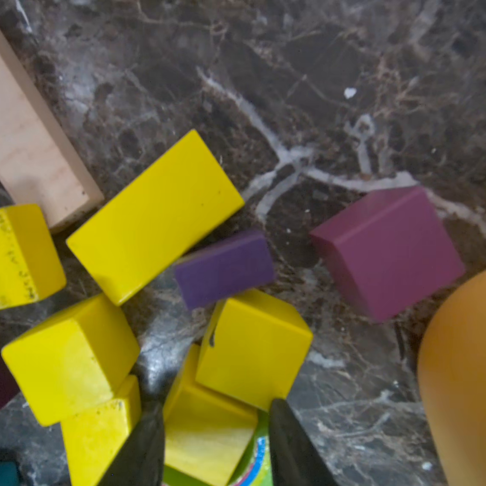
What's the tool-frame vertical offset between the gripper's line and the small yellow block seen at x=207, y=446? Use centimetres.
1.2 centimeters down
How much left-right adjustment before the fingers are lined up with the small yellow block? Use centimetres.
0.3 centimeters to the left
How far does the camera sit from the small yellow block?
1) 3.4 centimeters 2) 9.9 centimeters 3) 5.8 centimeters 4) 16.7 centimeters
2
